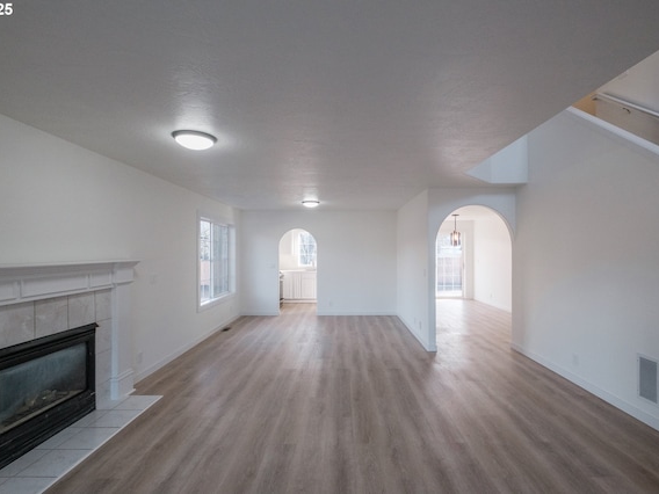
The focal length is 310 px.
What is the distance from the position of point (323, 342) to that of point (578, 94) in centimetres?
448

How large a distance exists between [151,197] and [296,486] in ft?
11.5

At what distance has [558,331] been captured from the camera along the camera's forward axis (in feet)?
12.5

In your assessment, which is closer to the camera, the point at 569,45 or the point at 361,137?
the point at 569,45

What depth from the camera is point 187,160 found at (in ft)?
10.7

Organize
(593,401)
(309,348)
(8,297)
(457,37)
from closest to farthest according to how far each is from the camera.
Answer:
(457,37), (8,297), (593,401), (309,348)

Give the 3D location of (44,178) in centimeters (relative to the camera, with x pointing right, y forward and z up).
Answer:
(-232, 251, 56)

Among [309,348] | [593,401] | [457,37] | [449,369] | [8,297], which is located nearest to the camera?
[457,37]

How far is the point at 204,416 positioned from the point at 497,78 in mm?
3476

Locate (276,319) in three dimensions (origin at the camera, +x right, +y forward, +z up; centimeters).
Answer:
(-118, 692, -163)

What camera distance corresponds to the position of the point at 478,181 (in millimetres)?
4248

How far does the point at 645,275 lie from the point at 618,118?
230 cm

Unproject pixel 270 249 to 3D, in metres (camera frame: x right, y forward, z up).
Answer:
(-1.39, 7.30, -0.07)

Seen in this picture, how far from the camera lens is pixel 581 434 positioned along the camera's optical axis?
2.54 metres

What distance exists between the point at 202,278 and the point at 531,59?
5.41 m

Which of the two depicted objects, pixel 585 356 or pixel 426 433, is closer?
pixel 426 433

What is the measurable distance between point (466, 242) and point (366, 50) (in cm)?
947

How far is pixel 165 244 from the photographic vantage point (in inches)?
164

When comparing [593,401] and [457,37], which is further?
[593,401]

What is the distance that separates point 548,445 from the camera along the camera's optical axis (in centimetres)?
240

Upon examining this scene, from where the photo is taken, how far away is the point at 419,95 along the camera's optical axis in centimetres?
185

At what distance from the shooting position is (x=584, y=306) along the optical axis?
3.40m

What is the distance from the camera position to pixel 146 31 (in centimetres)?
133
